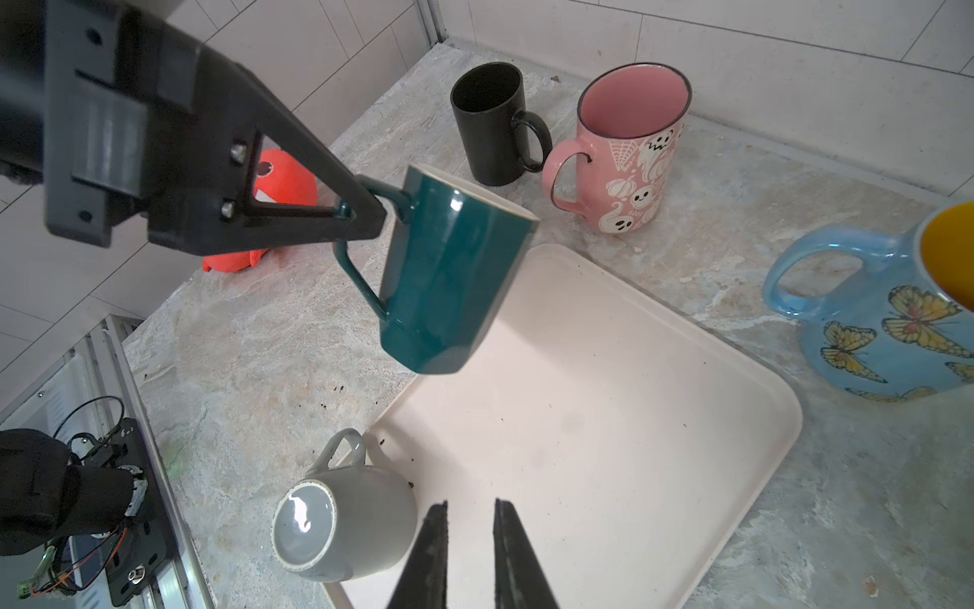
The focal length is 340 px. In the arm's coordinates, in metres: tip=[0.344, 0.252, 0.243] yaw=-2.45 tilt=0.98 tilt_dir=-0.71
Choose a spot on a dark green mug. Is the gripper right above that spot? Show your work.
Dark green mug: at (461, 233)
Spot straight below the gripper: (539, 522)
Error right in the picture ≈ -0.015 m
Error up in the picture ≈ 0.126 m
Picture right, in the arm's axes = (cos(yaw), sin(yaw)) = (cos(-2.45), sin(-2.45)) = (-0.770, -0.638)
Picture up, in the arm's axes = (-sin(yaw), cos(yaw)) = (0.638, -0.770)
Move = error right × picture right + error up × picture up = -0.015 × (-0.770, -0.638) + 0.126 × (0.638, -0.770) = (0.092, -0.087) m
Goal = tip + move = (0.344, 0.252) + (0.092, -0.087) = (0.436, 0.165) m
Length of the move = √(0.092² + (-0.087)²) = 0.127 m
Lined up (within 0.02 m)? 0.127 ≥ 0.02, so no
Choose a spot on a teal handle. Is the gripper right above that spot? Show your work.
Teal handle: at (401, 197)
Spot straight below the gripper: (539, 522)
Error right in the picture ≈ -0.047 m
Error up in the picture ≈ 0.145 m
Picture right, in the arm's axes = (cos(yaw), sin(yaw)) = (cos(-2.45), sin(-2.45)) = (-0.770, -0.638)
Picture up, in the arm's axes = (-sin(yaw), cos(yaw)) = (0.638, -0.770)
Move = error right × picture right + error up × picture up = -0.047 × (-0.770, -0.638) + 0.145 × (0.638, -0.770) = (0.129, -0.082) m
Goal = tip + move = (0.344, 0.252) + (0.129, -0.082) = (0.473, 0.170) m
Length of the move = √(0.129² + (-0.082)²) = 0.153 m
Lined up (within 0.02 m)? 0.153 ≥ 0.02, so no
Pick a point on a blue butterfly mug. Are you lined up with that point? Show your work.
Blue butterfly mug: at (870, 353)
Spot straight below the gripper: (539, 522)
Error right in the picture ≈ 0.234 m
Error up in the picture ≈ 0.096 m
Picture right, in the arm's axes = (cos(yaw), sin(yaw)) = (cos(-2.45), sin(-2.45)) = (-0.770, -0.638)
Picture up, in the arm's axes = (-sin(yaw), cos(yaw)) = (0.638, -0.770)
Move = error right × picture right + error up × picture up = 0.234 × (-0.770, -0.638) + 0.096 × (0.638, -0.770) = (-0.119, -0.223) m
Goal = tip + move = (0.344, 0.252) + (-0.119, -0.223) = (0.225, 0.029) m
Length of the move = √((-0.119)² + (-0.223)²) = 0.253 m
Lined up (within 0.02 m)? 0.253 ≥ 0.02, so no
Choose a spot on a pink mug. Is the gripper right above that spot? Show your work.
Pink mug: at (634, 104)
Spot straight below the gripper: (539, 522)
Error right in the picture ≈ 0.122 m
Error up in the picture ≈ 0.318 m
Picture right, in the arm's axes = (cos(yaw), sin(yaw)) = (cos(-2.45), sin(-2.45)) = (-0.770, -0.638)
Picture up, in the arm's axes = (-sin(yaw), cos(yaw)) = (0.638, -0.770)
Move = error right × picture right + error up × picture up = 0.122 × (-0.770, -0.638) + 0.318 × (0.638, -0.770) = (0.109, -0.323) m
Goal = tip + move = (0.344, 0.252) + (0.109, -0.323) = (0.453, -0.071) m
Length of the move = √(0.109² + (-0.323)²) = 0.341 m
Lined up (within 0.02 m)? 0.341 ≥ 0.02, so no
